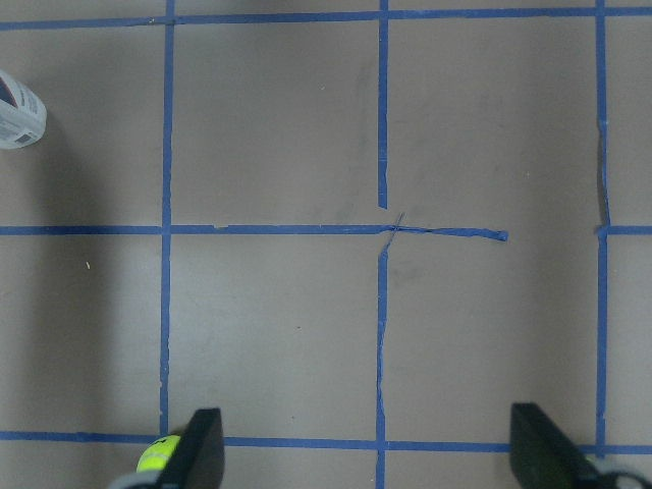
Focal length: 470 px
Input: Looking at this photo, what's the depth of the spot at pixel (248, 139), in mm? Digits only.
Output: 532
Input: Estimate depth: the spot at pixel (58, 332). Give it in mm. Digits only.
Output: 543
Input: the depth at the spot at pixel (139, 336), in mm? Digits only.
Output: 538
